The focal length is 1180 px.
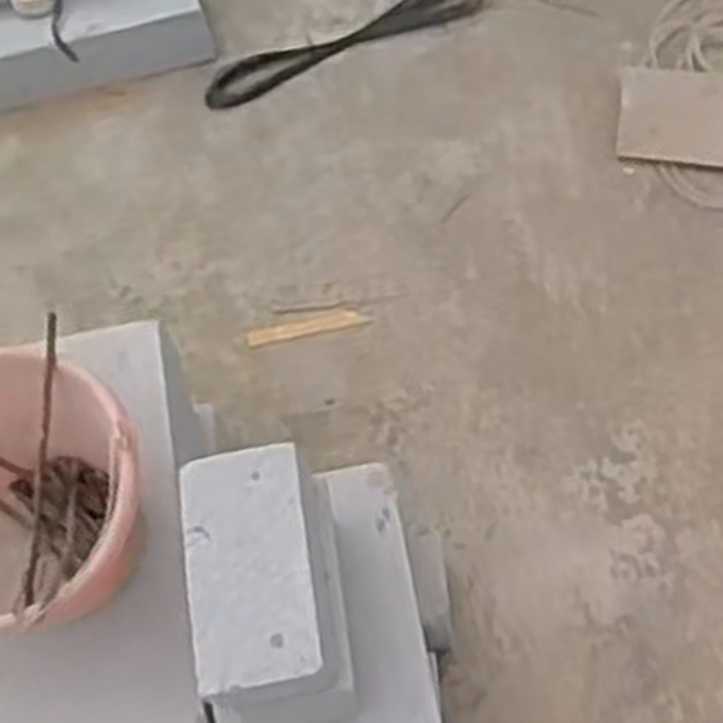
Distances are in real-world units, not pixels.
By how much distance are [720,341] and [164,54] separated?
0.973 metres

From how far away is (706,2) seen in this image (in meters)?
1.947

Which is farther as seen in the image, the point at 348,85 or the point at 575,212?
the point at 348,85

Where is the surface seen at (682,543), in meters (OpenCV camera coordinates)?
(0.404, 0.229, 1.448)

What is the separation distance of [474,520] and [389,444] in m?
0.160

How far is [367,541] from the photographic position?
3.850ft

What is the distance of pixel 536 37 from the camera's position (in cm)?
192.9

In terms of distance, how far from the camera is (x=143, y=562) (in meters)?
1.188

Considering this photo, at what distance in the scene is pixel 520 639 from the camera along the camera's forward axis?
141.5 cm

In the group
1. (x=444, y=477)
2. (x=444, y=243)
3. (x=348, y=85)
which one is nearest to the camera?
(x=444, y=477)

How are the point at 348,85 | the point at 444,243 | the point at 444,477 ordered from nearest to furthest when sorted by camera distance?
the point at 444,477, the point at 444,243, the point at 348,85

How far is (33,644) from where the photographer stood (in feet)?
3.774

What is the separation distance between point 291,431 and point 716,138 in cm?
77.3

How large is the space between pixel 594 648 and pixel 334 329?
576mm

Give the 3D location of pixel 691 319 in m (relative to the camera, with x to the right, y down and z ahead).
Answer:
(0.460, -0.060, 1.611)

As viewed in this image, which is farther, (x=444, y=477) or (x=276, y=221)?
(x=276, y=221)

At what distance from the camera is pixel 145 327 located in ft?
4.310

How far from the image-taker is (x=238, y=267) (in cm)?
175.6

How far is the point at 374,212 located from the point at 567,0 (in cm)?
53.8

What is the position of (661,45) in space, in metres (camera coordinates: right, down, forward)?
(0.469, -0.494, 1.821)

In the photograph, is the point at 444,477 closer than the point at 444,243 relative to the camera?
Yes

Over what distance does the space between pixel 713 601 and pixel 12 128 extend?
4.172 ft

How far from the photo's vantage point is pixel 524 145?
182.4cm
